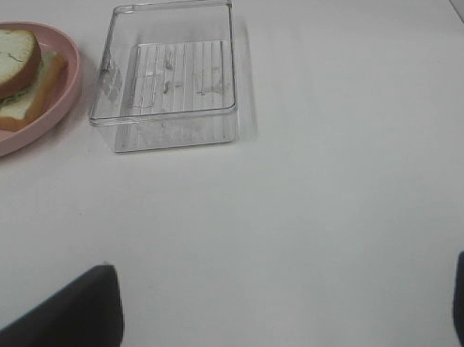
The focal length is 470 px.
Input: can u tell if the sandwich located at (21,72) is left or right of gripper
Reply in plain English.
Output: Measured against the claw, the sandwich located at (21,72) lies left.
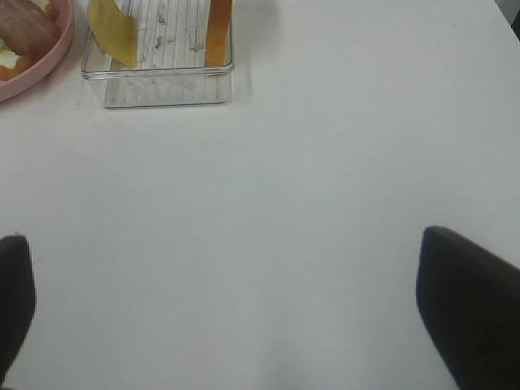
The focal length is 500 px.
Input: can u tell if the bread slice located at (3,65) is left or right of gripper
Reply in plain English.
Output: Measured against the claw, the bread slice located at (3,65) lies left.
